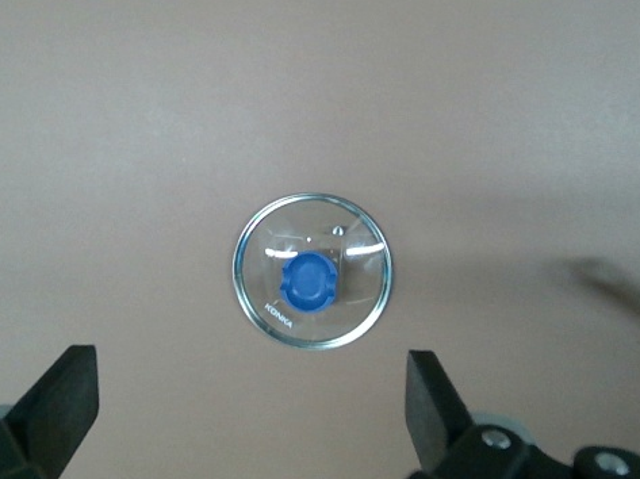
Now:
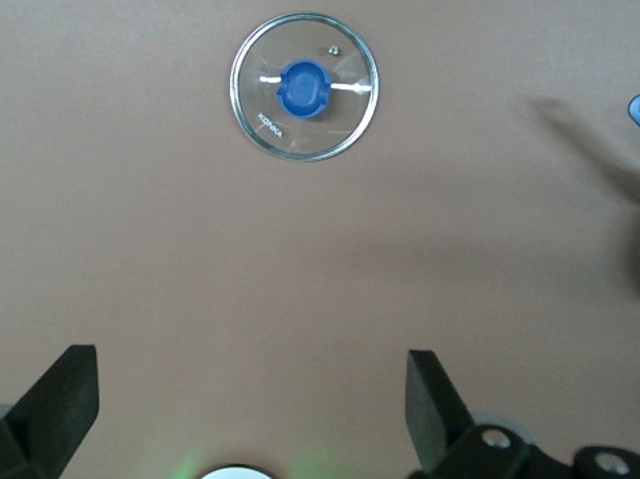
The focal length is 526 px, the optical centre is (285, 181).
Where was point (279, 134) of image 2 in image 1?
[289, 324]
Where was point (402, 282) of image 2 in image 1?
hidden
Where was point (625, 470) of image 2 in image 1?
on the gripper
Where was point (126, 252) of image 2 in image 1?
[138, 459]
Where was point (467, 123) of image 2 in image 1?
[496, 293]
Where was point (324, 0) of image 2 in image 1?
[323, 178]
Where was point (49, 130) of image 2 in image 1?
[53, 334]
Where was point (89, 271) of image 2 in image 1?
out of view
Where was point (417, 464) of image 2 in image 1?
on the gripper
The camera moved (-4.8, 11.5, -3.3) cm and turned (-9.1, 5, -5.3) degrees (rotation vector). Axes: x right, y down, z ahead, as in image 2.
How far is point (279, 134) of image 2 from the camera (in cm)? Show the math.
Match in image 1: (289, 324)
Lens distortion: small
Without the rotation = (289, 324) rotated by (9.1, -5, 5.3) degrees = (234, 235)
Parallax in y = 235 − 134 = 101 px
Pixels from centre = 235 − 181 = 54 px
Depth = (focal length × move down − pixels from centre × move ahead) / parallax = (526 × 11.5 − 54 × (-3.3)) / 101 = (6049 − (-178.2)) / 101 = 6227.2 / 101 = 61.7 cm
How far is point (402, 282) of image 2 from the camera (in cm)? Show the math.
Match in image 1: hidden, so can't triangulate
Depth by eye ≈ 65.8 cm
